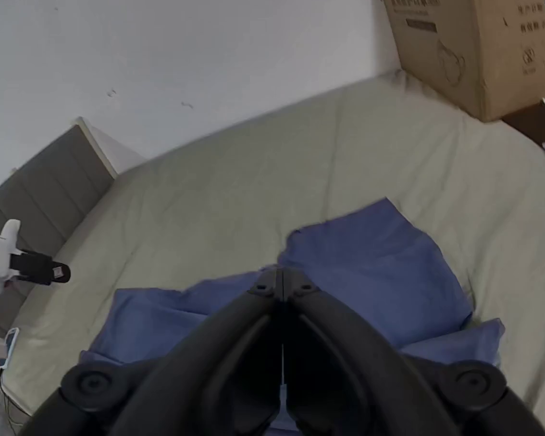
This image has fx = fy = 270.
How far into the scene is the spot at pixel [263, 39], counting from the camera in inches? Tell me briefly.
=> Depth: 35.2 inches.
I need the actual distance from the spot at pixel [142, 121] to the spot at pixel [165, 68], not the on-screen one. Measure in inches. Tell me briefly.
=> 11.6 inches
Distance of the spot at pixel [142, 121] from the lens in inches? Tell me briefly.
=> Depth: 45.1 inches.
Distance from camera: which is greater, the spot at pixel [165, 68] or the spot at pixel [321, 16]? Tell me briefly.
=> The spot at pixel [165, 68].
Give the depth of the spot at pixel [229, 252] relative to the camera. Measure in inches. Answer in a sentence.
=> The camera is 20.8 inches from the spot at pixel [229, 252].
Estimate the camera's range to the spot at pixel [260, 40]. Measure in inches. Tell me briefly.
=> Approximately 35.4 inches.
